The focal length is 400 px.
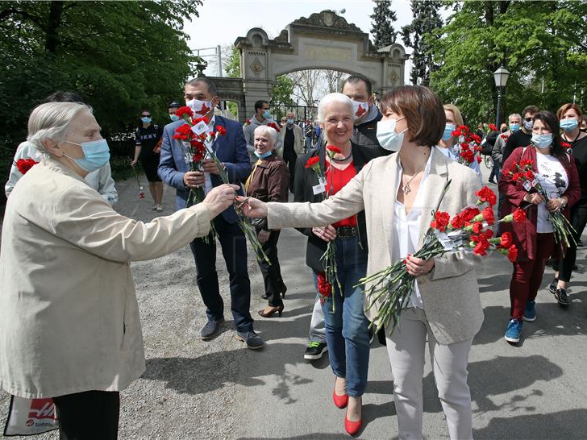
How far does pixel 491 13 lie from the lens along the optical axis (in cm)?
2228

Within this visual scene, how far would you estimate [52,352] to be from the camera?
5.90 feet

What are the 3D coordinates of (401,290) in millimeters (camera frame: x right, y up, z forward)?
(582, -378, 2115)

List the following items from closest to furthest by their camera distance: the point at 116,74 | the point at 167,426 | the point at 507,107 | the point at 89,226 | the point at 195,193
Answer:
1. the point at 89,226
2. the point at 167,426
3. the point at 195,193
4. the point at 116,74
5. the point at 507,107

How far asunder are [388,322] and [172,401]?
1.86 metres

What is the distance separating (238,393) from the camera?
313cm

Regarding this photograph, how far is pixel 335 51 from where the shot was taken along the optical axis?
80.2 ft

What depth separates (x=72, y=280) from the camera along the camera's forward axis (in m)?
1.81

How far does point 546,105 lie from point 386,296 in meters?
24.0

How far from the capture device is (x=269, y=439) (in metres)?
2.64

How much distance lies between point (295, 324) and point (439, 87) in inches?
961

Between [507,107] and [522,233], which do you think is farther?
[507,107]

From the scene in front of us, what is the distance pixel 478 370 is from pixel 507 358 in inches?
15.2

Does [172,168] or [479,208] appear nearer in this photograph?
[479,208]

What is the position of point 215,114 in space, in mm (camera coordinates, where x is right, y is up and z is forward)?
(-761, 1030, 3896)

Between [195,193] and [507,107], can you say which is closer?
[195,193]

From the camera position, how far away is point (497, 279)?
18.0ft

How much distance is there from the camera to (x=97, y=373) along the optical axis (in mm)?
1891

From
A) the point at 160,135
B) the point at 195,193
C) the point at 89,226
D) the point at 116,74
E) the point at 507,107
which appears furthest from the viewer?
the point at 507,107

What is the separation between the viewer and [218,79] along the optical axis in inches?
883

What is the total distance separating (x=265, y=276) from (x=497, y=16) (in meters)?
23.2

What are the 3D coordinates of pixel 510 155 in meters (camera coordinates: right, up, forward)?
(2.28, 0.67, 4.11)

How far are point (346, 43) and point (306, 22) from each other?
2914mm
